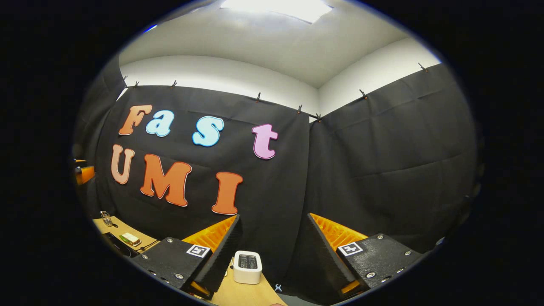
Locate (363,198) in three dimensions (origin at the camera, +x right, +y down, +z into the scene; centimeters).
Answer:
(48.3, 25.5, 58.1)

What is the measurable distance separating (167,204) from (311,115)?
1492 millimetres

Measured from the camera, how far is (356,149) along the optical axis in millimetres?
752

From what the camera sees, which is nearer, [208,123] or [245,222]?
[245,222]

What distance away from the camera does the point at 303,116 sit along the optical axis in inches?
48.99

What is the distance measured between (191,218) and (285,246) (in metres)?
0.663

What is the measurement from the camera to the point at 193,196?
680 millimetres

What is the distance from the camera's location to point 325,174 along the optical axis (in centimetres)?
91.3

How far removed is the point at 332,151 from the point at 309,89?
2.109 meters

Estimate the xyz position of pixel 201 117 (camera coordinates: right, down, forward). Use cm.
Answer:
(-52.5, -31.8, 87.3)

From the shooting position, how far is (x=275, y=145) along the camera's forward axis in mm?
999

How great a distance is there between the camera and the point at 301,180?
3.134ft

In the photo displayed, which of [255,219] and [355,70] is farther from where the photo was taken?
[355,70]

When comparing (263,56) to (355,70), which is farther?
(263,56)

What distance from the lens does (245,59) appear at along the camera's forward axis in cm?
201.4

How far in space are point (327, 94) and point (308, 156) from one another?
1.814m

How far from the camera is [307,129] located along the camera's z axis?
3.827 ft
